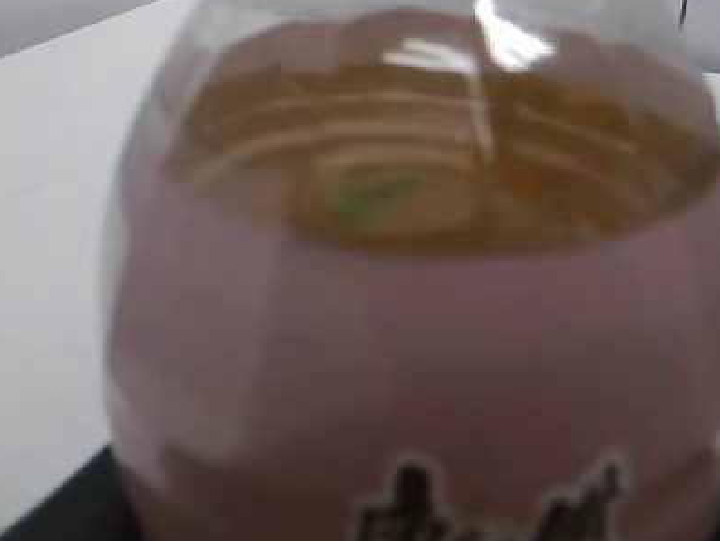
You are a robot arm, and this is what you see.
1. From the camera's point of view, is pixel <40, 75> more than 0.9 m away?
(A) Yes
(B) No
B
